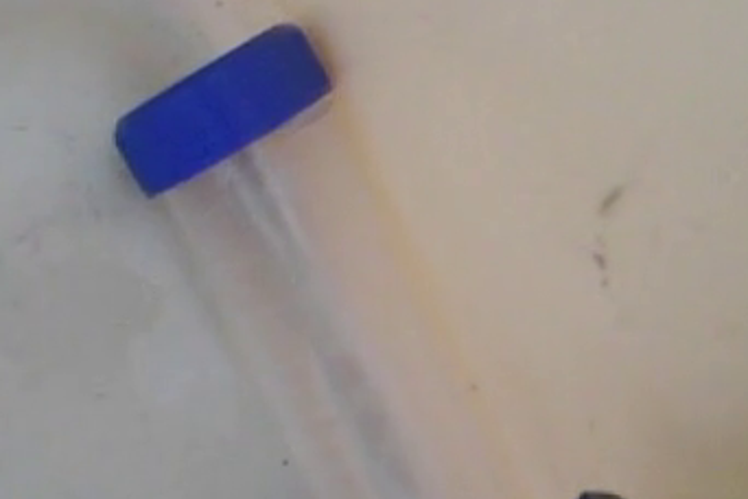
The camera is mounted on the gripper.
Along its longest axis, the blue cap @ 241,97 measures 33 mm.
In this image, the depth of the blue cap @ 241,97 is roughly 154 mm.
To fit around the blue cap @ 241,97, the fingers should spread 13 mm.
